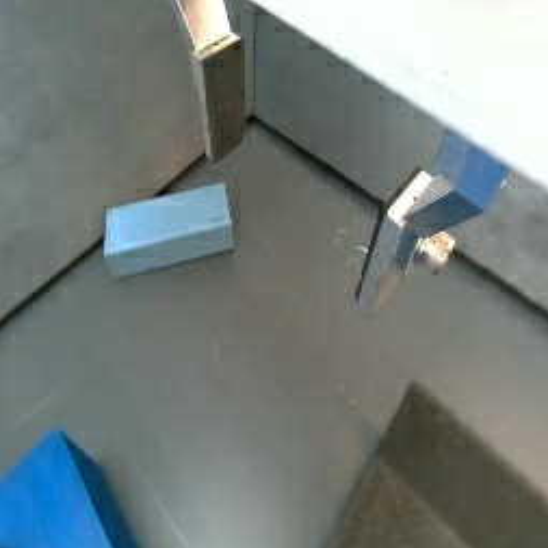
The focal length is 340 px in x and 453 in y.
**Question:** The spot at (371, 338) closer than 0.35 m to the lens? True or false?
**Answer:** true

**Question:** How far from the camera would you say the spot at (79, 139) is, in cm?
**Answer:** approx. 28.1 cm

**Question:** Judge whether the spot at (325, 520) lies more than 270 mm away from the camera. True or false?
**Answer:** false

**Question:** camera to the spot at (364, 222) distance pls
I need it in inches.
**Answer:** approx. 12.1 in

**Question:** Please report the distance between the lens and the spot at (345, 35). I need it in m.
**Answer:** approx. 0.075 m

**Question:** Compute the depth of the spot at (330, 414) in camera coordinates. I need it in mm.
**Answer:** approx. 222 mm

